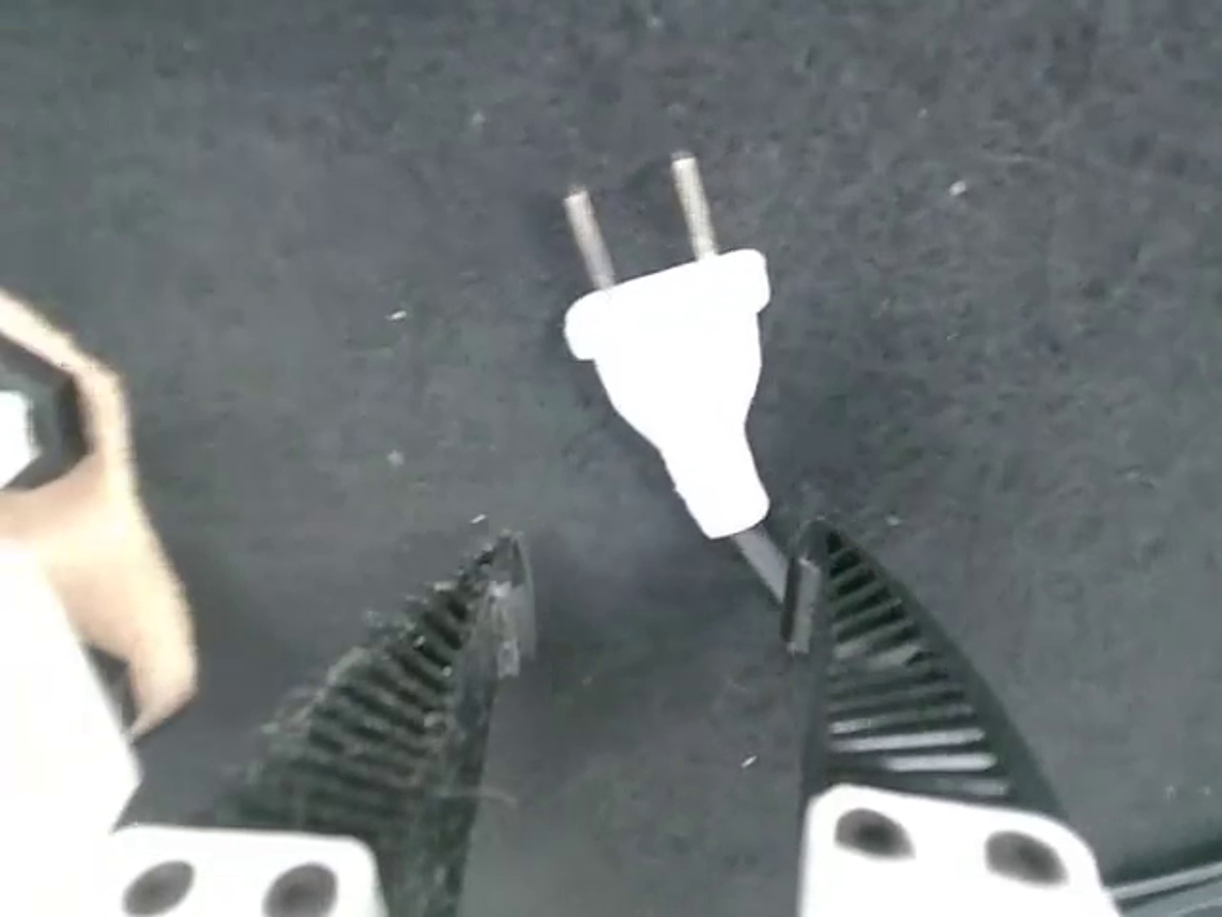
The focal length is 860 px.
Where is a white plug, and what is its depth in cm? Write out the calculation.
Location: (673, 375)
Edge pixels: (569, 346), (758, 346)
Apparent span = 758 - 569 = 189 px
Actual span ≈ 2.5 cm
Distance = focal length * actual span / apparent span = 860 * 2.5 / 189 = 11.4 cm
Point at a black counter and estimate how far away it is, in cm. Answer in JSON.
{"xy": [995, 174], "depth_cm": 10.8}
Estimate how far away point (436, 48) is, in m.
0.100
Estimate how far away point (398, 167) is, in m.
0.106
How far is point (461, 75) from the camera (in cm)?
10.1
